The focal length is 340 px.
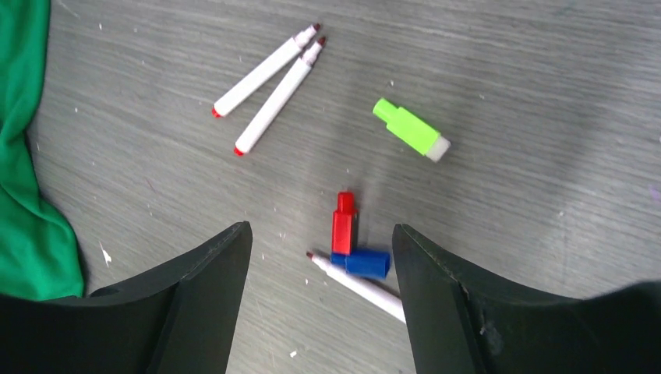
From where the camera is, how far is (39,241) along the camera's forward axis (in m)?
0.295

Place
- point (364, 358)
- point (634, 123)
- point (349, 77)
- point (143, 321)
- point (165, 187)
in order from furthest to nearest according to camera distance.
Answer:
point (165, 187) → point (364, 358) → point (349, 77) → point (634, 123) → point (143, 321)

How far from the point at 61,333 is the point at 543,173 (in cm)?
17.8

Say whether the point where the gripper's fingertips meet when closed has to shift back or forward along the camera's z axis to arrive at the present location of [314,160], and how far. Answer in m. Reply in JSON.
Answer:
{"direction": "forward", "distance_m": 0.050}

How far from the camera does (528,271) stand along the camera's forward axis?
165 mm

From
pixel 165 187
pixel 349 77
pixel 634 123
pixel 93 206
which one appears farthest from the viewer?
pixel 93 206

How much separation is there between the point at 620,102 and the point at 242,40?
0.194 m

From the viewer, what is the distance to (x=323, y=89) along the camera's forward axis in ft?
0.621

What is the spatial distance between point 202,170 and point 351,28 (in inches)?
5.32

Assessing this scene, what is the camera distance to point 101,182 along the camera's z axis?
279mm

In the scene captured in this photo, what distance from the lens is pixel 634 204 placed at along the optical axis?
14.4 cm

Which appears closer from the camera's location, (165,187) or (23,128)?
(165,187)

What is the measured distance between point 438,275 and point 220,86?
183 millimetres

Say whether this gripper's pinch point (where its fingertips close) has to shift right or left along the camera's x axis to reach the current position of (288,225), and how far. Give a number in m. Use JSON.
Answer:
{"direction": "left", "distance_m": 0.021}

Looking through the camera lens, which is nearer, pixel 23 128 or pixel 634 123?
pixel 634 123

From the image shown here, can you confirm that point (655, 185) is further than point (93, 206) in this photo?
No

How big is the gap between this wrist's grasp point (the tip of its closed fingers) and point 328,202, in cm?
5.3

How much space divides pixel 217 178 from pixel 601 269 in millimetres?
220

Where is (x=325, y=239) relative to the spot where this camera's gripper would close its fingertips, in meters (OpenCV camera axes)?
(0.002, 0.011, 0.056)

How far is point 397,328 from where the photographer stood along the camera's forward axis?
198 millimetres

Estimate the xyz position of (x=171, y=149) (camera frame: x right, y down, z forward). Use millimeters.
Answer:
(-112, -30, 242)

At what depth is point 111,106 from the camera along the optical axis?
258 millimetres

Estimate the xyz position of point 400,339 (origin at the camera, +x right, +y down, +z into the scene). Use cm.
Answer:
(4.4, 8.8, 19.9)

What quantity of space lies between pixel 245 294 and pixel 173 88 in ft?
0.498

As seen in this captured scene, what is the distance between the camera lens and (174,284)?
0.081 metres

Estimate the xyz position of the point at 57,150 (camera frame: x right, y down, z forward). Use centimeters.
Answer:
(-23.7, -3.6, 29.4)

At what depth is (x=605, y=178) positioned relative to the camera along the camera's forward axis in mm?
146
